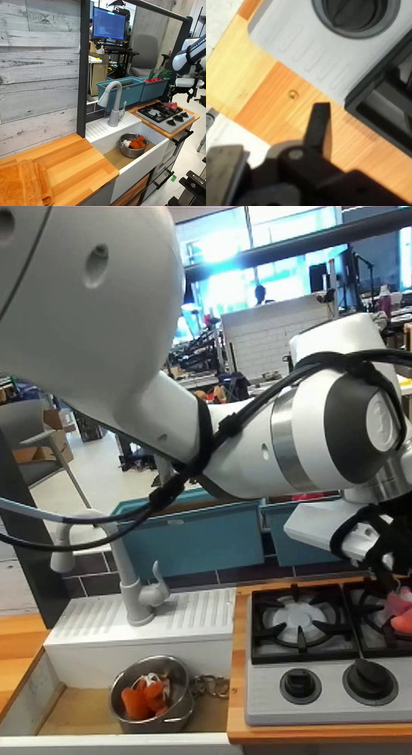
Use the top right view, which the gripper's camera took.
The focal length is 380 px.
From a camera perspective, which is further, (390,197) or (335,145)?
(335,145)

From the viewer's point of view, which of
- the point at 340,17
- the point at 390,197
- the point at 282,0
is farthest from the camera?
the point at 282,0

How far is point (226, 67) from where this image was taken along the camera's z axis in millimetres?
264

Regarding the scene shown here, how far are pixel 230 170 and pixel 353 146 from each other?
0.554ft

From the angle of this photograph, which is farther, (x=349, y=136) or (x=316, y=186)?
(x=349, y=136)

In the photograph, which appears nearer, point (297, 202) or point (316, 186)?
point (316, 186)

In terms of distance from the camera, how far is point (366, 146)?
26.8cm

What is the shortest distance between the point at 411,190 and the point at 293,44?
0.14 meters

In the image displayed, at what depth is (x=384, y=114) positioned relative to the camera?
0.727ft

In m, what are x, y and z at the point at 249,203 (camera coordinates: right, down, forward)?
(-0.016, 0.028, 0.113)

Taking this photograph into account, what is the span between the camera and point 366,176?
0.314 ft

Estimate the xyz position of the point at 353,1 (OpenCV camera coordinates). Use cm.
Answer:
(2.1, -5.0, 18.0)

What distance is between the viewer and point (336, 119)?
260 mm

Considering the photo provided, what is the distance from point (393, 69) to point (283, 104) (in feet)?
0.30

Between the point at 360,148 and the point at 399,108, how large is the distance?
75 mm

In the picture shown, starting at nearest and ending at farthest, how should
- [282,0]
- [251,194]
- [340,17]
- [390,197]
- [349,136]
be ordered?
1. [390,197]
2. [251,194]
3. [340,17]
4. [282,0]
5. [349,136]

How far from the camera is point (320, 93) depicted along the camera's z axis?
0.25m

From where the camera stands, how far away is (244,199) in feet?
0.35

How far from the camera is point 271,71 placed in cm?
25.4

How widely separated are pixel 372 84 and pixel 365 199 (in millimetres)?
127

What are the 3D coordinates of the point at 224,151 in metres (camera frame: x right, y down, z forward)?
(-0.024, 0.014, 0.120)

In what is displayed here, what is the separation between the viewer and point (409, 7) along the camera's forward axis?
7.37 inches
